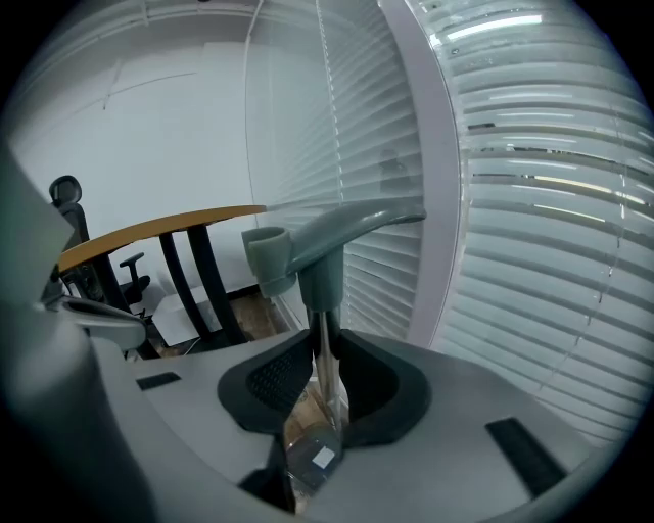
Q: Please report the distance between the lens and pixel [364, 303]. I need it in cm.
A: 28.1 cm.
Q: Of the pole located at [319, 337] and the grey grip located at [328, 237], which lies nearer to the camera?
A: The grey grip.
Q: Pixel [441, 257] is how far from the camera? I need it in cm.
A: 13.5 cm.
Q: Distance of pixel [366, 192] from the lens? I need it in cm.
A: 21.0 cm.
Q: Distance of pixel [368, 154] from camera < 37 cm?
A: Yes.
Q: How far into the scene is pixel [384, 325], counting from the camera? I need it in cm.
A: 24.8 cm.
